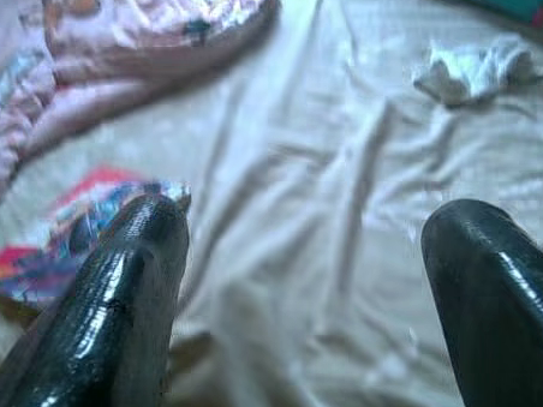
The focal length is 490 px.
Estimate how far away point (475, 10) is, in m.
0.86
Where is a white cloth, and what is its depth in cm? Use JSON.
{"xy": [464, 75], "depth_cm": 70.4}
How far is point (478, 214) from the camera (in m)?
0.09
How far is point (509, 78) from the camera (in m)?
0.71
